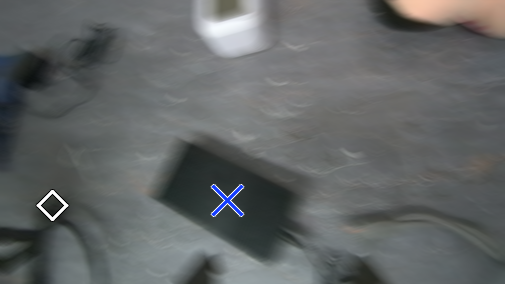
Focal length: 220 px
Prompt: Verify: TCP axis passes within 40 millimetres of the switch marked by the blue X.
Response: No.

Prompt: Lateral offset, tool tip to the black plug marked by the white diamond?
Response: 284 millimetres left.

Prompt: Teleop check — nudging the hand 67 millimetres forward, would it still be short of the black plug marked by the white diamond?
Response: Yes.

